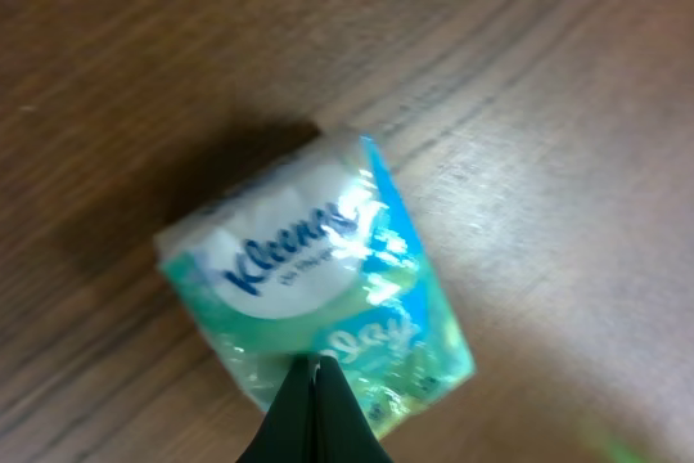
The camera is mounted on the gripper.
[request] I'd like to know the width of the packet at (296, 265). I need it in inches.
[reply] 2.0in
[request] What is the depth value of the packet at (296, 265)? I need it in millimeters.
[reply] 86mm
